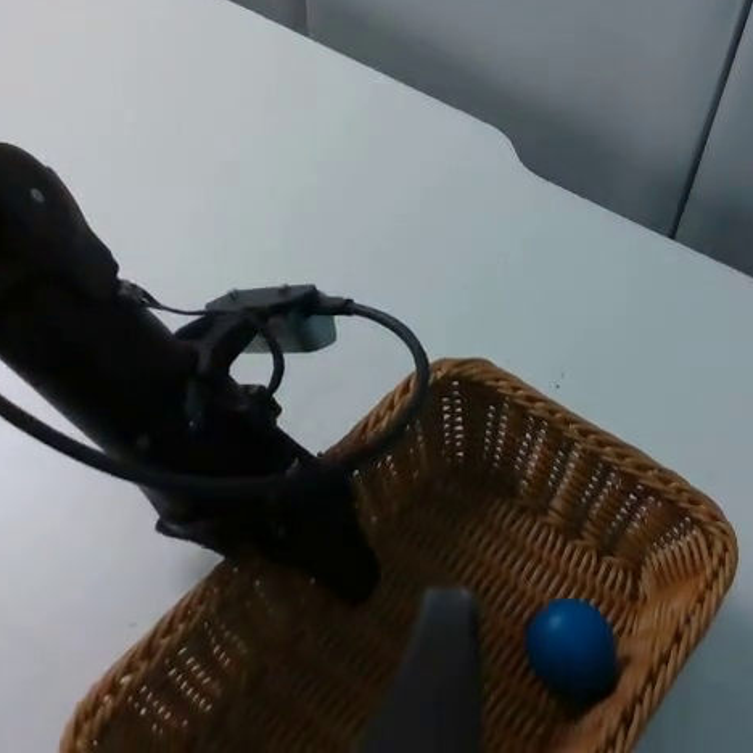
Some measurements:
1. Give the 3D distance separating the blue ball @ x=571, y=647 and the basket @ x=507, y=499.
0.116 metres or so.
